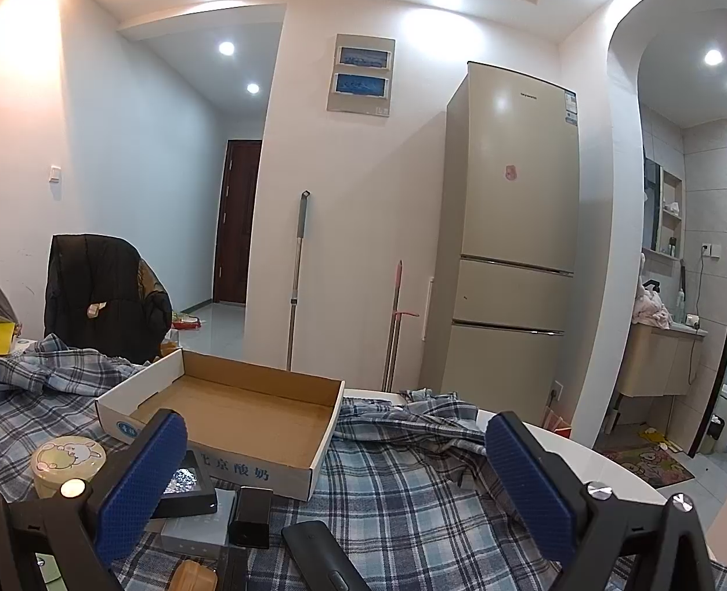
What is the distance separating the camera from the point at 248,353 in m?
1.829

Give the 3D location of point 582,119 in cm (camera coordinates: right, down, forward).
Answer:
(123.9, -97.8, 153.6)

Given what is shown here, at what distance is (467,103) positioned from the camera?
125.1 cm

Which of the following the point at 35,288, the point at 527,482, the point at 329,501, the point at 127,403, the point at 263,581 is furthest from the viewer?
the point at 35,288

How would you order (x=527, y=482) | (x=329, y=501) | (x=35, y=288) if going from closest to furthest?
(x=527, y=482)
(x=329, y=501)
(x=35, y=288)

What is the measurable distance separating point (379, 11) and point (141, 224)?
2449mm

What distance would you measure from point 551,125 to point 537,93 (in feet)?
0.492

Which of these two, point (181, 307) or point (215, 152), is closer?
point (181, 307)

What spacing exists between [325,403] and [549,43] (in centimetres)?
248.2

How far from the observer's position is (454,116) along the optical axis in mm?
1486

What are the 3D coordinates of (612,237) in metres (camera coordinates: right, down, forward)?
(1.178, -0.283, 1.368)

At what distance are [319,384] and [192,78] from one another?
3590 mm

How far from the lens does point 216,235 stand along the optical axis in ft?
14.223

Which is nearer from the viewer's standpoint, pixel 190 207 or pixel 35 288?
pixel 35 288

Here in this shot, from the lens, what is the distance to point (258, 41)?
2120 millimetres

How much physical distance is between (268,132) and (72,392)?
66.41 inches

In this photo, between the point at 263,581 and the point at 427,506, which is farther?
the point at 427,506

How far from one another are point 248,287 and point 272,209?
1.398 feet

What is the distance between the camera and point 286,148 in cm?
171.2

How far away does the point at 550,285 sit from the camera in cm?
132.0

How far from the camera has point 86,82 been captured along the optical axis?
145.7 centimetres

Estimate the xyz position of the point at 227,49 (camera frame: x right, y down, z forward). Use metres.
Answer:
(-1.034, -1.998, 2.217)

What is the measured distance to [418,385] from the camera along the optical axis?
72.78 inches
